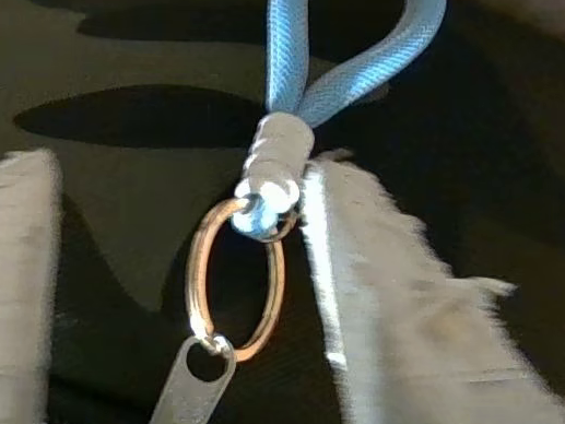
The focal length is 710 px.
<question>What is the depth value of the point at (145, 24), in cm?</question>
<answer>19.1 centimeters from the camera.</answer>
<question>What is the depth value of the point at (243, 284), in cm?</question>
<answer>14.7 centimeters from the camera.</answer>
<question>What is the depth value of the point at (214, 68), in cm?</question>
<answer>18.5 centimeters from the camera.</answer>
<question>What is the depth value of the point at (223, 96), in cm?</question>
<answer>17.8 centimeters from the camera.</answer>
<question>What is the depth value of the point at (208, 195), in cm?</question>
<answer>15.9 centimeters from the camera.</answer>
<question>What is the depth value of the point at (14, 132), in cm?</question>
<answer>16.0 centimeters from the camera.</answer>
